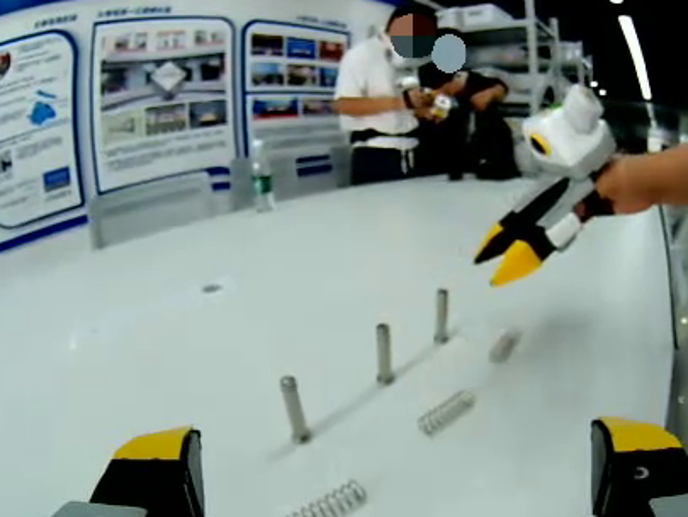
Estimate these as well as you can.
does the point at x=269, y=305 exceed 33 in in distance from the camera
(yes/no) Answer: no
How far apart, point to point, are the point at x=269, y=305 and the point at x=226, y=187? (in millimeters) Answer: roughly 2013 mm
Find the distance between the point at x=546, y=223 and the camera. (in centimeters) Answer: roughly 28.2 cm
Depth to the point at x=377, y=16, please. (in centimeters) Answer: roughly 268.4 cm
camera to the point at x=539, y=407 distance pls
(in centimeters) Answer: roughly 24.9 cm
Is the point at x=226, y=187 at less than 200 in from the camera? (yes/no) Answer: yes
